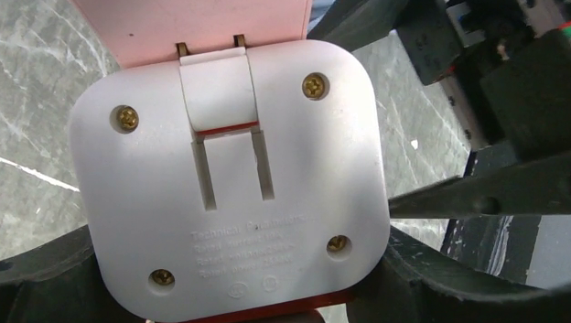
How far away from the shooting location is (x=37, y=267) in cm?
7.4

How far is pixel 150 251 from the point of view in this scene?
0.271 feet

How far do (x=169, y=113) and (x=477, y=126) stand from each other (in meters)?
0.18

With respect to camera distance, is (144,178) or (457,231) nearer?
(144,178)

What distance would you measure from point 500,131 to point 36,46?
327 mm

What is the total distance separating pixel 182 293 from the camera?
0.09 m

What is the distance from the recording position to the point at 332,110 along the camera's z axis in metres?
0.08

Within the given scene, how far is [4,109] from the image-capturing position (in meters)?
0.29

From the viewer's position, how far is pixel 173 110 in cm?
7.9

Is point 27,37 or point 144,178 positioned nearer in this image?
point 144,178

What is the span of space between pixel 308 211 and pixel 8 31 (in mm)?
318

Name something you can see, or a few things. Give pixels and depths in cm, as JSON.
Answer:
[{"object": "plug", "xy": [234, 196], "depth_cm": 8.3}]

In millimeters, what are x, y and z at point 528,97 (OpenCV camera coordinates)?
(91, -24, 150)

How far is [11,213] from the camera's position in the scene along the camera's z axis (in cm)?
28.5

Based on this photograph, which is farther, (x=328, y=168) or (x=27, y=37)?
(x=27, y=37)

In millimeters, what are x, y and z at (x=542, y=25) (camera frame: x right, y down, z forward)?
(92, -49, 143)

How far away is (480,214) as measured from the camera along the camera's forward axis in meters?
0.16
